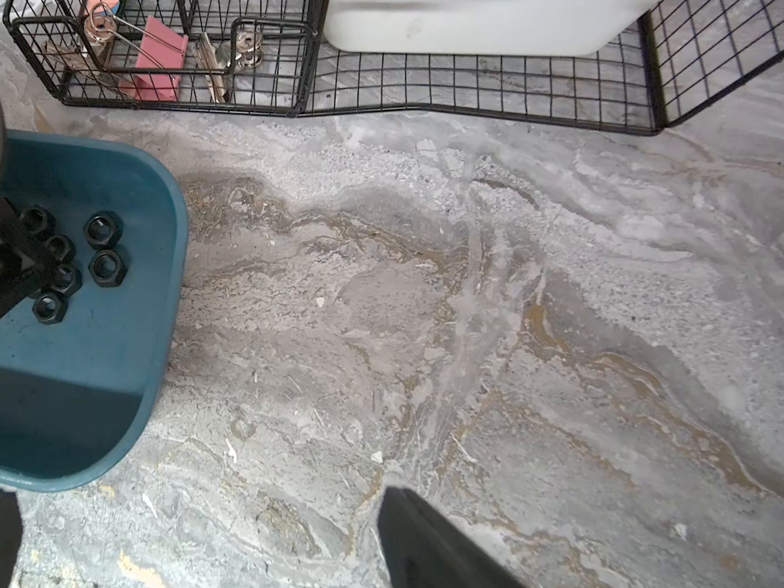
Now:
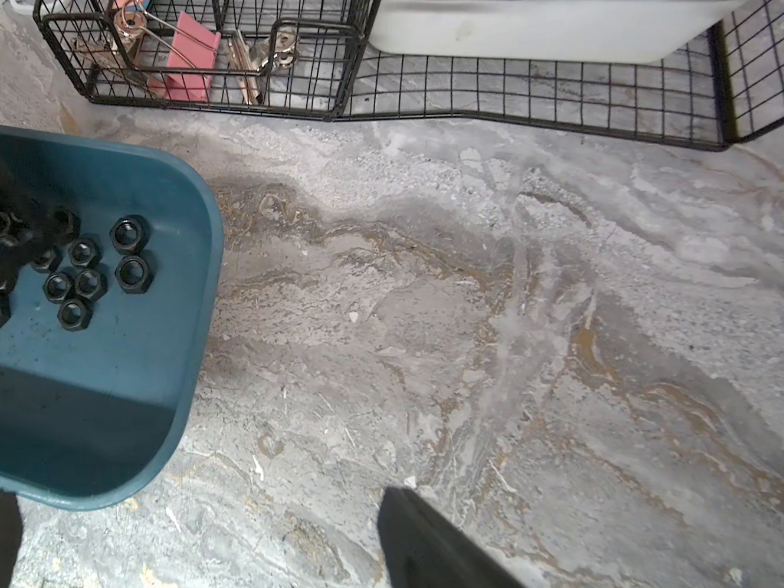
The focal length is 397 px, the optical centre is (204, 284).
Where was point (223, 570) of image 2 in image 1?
[199, 552]
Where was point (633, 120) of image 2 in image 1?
[573, 109]
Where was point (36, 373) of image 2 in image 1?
[12, 368]
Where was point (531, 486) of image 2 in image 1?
[490, 456]
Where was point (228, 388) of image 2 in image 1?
[201, 375]
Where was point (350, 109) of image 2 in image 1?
[312, 105]
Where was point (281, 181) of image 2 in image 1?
[249, 175]
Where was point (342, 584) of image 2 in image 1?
[314, 559]
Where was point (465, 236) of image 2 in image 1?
[423, 221]
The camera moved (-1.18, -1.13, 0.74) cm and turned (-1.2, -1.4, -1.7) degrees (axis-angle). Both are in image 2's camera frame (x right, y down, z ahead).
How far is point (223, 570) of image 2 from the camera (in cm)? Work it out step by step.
Same point in image 1: (199, 552)
Lens distortion: small, but non-square pixels can throw off triangulation
Depth by eye ~ 21.6 cm
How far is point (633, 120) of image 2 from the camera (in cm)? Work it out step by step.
Same point in image 1: (573, 109)
Lens distortion: small, but non-square pixels can throw off triangulation
Depth by eye ~ 24.3 cm
